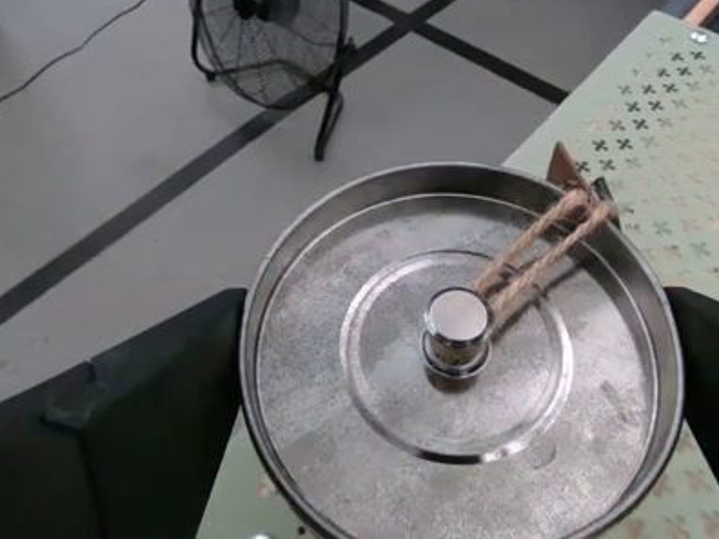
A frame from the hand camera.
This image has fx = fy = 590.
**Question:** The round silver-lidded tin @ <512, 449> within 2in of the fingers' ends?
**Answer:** Yes

